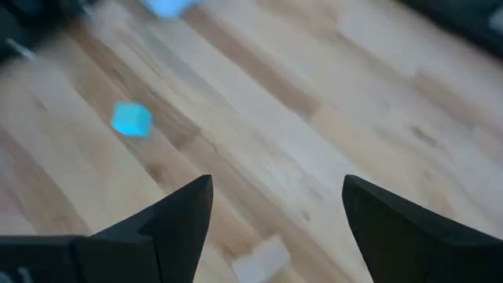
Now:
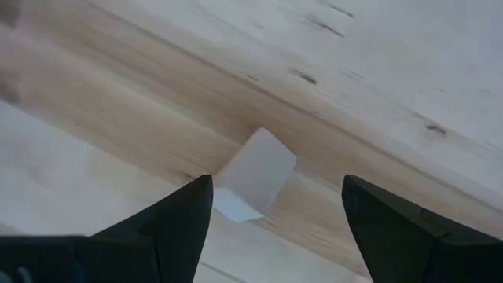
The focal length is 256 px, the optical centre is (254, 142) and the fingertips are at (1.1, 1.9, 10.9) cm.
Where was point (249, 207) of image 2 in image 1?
[262, 272]
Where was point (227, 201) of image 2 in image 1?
[249, 269]
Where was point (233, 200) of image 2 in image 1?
[252, 270]
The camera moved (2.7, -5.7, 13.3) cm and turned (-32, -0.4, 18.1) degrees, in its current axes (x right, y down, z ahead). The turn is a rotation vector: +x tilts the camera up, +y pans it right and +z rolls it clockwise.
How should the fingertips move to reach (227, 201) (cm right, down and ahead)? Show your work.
In image 1: (249, 269)
Lens distortion: small
Without the rotation = (249, 269) rotated by (32, 0.4, -18.1) degrees = (265, 115)
Disparity in y = 115 - 201 = -86 px
Pixels from centre = 115 - 142 = -27 px
Depth = (focal length * move down - pixels from centre * move ahead) / disparity = (256 * (-5.7) - (-27) * 13.3) / (-86) = (-1459.2 - (-359.1)) / (-86) = -1100.1 / (-86) = 12.8 cm
Right of the camera = (x - centre x) * depth / focal length = (227 - 254) * 12.8 / 256 = -1.4 cm
Down from the camera = (y - centre y) * depth / focal length = (201 - 142) * 12.8 / 256 = 3.0 cm
Offset = (right, down, depth) - fingertips = (-1.4, 3.0, 12.8) - (1.1, 1.9, 10.9) = (-2.5, 1.1, 1.9) cm
Between the fingers? maybe
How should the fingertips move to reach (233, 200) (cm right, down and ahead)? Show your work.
In image 1: (252, 270)
Lens distortion: small
Without the rotation = (252, 270) rotated by (32, 0.4, -18.1) degrees = (268, 115)
Disparity in y = 115 - 200 = -85 px
Pixels from centre = 115 - 142 = -27 px
Depth = (focal length * move down - pixels from centre * move ahead) / disparity = (256 * (-5.7) - (-27) * 13.3) / (-85) = (-1459.2 - (-359.1)) / (-85) = -1100.1 / (-85) = 12.9 cm
Right of the camera = (x - centre x) * depth / focal length = (233 - 254) * 12.9 / 256 = -1.1 cm
Down from the camera = (y - centre y) * depth / focal length = (200 - 142) * 12.9 / 256 = 2.9 cm
Offset = (right, down, depth) - fingertips = (-1.1, 2.9, 12.9) - (1.1, 1.9, 10.9) = (-2.2, 1.0, 2.0) cm
Between the fingers? maybe
